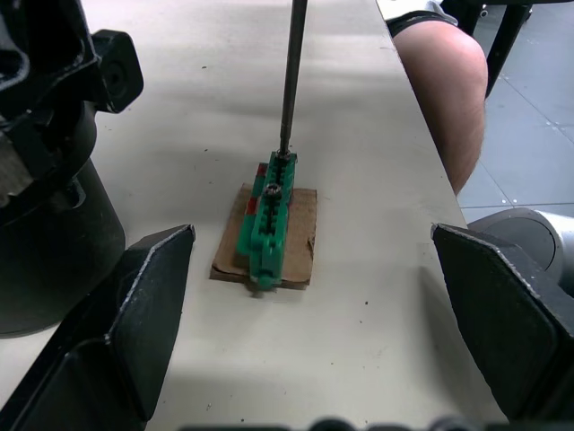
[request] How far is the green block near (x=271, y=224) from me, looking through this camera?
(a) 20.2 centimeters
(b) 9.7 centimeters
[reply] b
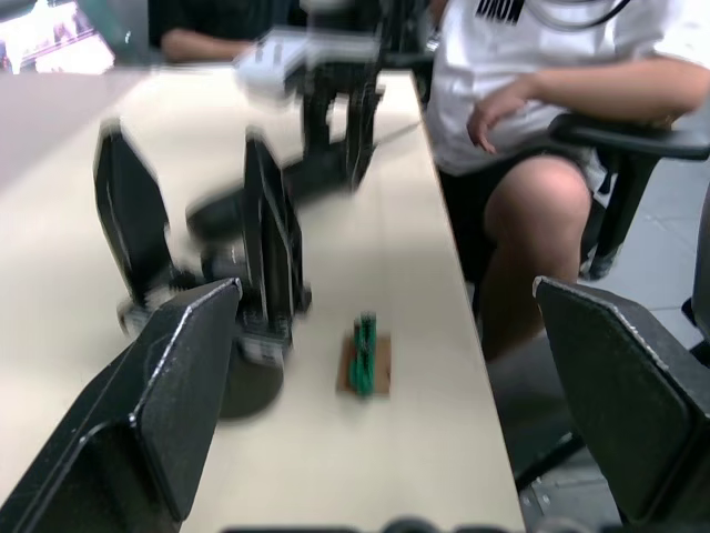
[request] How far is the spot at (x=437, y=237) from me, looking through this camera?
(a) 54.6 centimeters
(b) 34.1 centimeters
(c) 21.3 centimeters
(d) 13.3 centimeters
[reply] b
